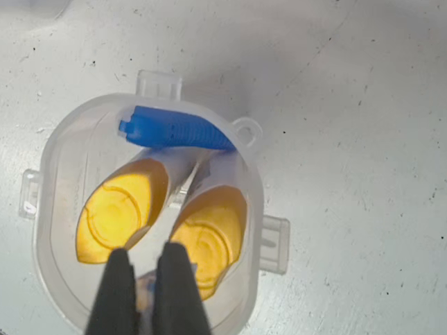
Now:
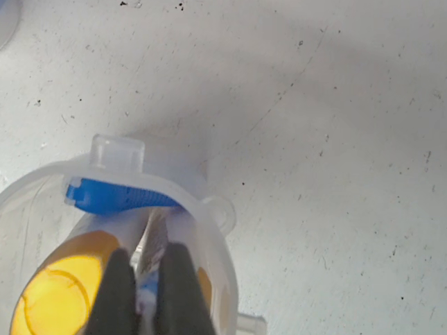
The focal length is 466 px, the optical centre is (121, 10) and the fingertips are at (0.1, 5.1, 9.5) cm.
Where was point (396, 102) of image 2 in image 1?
[435, 52]
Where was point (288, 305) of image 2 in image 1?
[329, 243]
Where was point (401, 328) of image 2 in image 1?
[441, 265]
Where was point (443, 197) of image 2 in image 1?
out of view
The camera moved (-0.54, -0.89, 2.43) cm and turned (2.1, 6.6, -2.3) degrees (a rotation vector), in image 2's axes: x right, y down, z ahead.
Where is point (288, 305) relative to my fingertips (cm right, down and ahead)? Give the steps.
In image 1: (329, 243)
Lens distortion: small
Without the rotation = (329, 243) rotated by (-2.1, -6.6, 2.3) degrees = (261, 261)
Shift in y = 261 − 305 = -44 px
Pixels from centre = 261 − 10 = 251 px
Depth = (focal length × move down − pixels from centre × move ahead) ÷ shift = (466 × (-0.89) − 251 × 2.43) ÷ (-44) = (-414.74 − 609.93) ÷ (-44) = -1024.67 ÷ (-44) = 23.3 cm
Right of the camera ≈ 8.2 cm
Down from the camera ≈ 13.8 cm
Offset = (right, down, depth) − fingertips = (8.2, 13.8, 23.3) − (0.1, 5.1, 9.5) = (8.1, 8.7, 13.8) cm
If I closed now, would that point be between the fingertips? no
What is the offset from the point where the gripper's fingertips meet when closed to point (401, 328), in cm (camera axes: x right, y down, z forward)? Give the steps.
In image 1: (441, 265)
Lens distortion: small
Without the rotation = (441, 265) rotated by (-2.1, -6.6, 2.3) degrees = (363, 281)
Shift in y = 281 − 328 = -47 px
Pixels from centre = 281 − 10 = 271 px
Depth = (focal length × move down − pixels from centre × move ahead) ÷ shift = (466 × (-0.89) − 271 × 2.43) ÷ (-47) = (-414.74 − 658.53) ÷ (-47) = -1073.27 ÷ (-47) = 22.8 cm
Right of the camera ≈ 13.6 cm
Down from the camera ≈ 14.5 cm
Offset = (right, down, depth) − fingertips = (13.6, 14.5, 22.8) − (0.1, 5.1, 9.5) = (13.5, 9.4, 13.3) cm
If I closed now, would that point be between the fingertips? no
